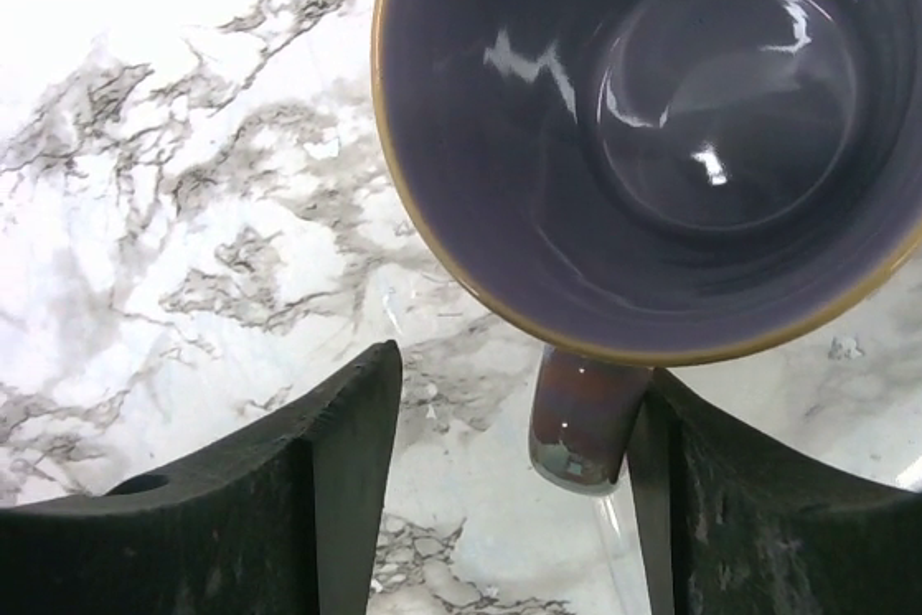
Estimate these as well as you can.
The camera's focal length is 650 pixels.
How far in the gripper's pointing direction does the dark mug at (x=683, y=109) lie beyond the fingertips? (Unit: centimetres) 6.8 centimetres
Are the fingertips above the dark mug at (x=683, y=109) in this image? No
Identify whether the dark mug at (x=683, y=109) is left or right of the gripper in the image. Right
